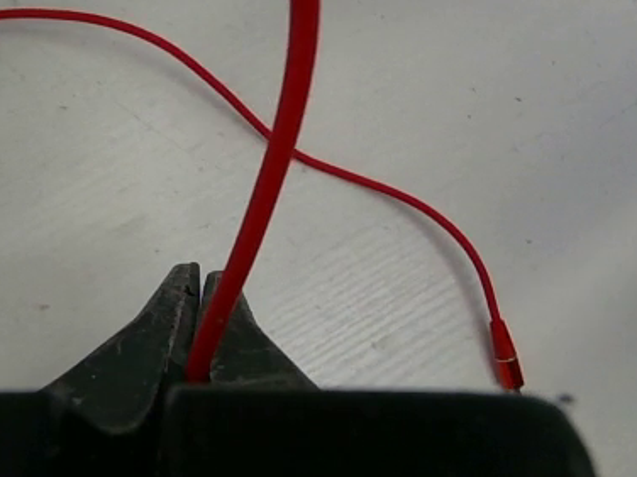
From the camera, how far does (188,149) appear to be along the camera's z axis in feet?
0.712

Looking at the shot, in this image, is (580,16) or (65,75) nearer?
(65,75)

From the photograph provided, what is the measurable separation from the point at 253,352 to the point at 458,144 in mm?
168

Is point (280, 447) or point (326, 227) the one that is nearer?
point (280, 447)

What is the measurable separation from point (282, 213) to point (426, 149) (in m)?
0.057

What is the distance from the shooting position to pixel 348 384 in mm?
229

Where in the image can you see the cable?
(290,51)

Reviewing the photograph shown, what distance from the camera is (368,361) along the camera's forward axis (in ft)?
0.759

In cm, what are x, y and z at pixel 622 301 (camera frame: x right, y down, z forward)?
(11.0, 2.3, 26.0)

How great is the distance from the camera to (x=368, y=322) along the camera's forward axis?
0.761 ft

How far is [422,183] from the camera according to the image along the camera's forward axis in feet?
0.787

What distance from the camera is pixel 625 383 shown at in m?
0.259

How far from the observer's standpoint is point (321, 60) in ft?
0.758

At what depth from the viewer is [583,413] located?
0.253m

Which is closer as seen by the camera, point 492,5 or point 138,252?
point 138,252

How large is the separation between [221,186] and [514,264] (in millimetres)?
109

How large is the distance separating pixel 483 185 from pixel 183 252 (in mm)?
110

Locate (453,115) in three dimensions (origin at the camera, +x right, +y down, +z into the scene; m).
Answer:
(0.047, -0.044, 0.244)
